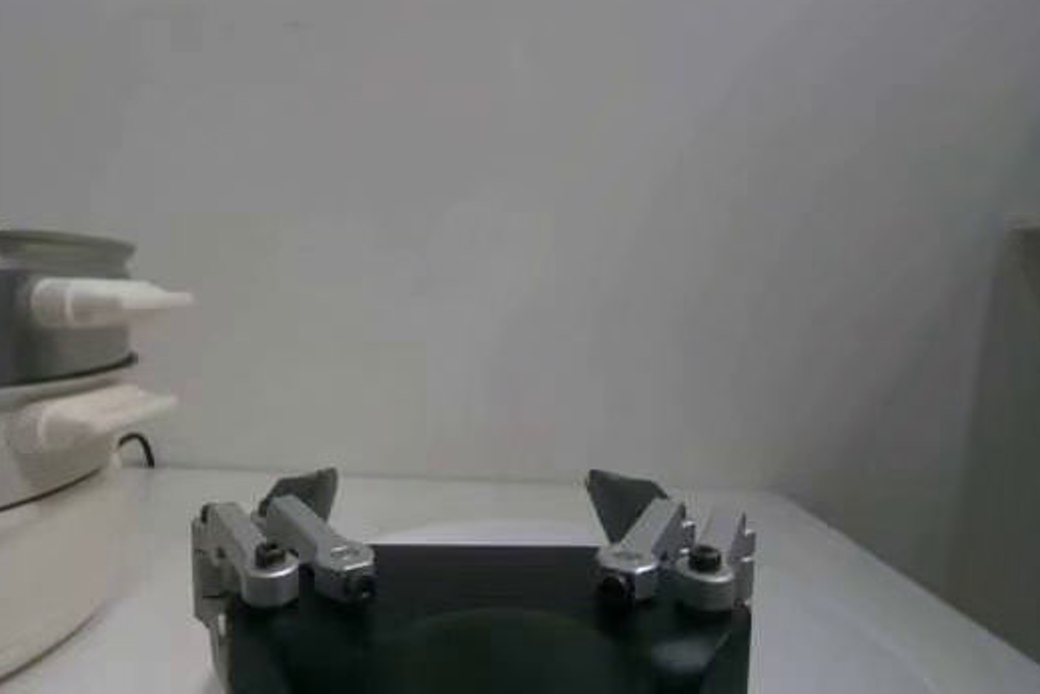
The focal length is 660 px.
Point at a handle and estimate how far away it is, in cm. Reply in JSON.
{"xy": [73, 303], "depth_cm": 30.5}
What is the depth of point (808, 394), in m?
0.633
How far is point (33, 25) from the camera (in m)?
0.674
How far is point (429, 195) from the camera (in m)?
0.649
